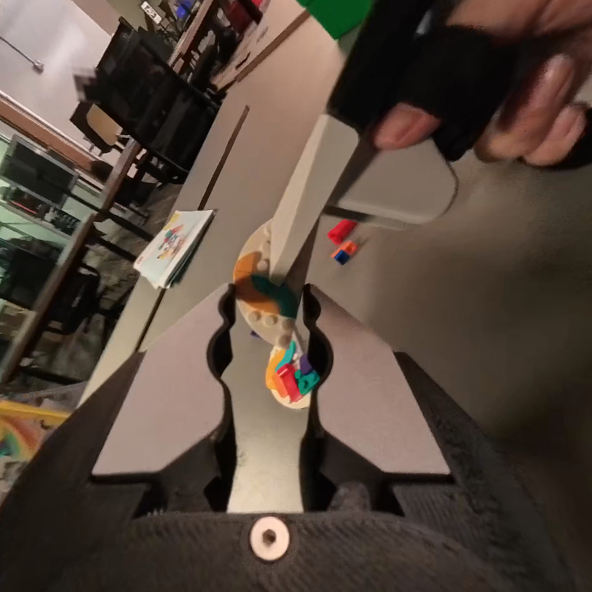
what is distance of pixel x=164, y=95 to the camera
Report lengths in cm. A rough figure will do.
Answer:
about 188 cm
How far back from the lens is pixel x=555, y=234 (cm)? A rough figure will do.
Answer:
about 15 cm
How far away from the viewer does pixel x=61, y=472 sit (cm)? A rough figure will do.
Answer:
about 6 cm
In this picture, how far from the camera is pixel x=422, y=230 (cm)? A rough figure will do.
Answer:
about 19 cm
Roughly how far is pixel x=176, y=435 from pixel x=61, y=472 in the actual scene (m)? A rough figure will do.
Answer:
about 0.02 m
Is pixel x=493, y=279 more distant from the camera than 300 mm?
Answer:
no
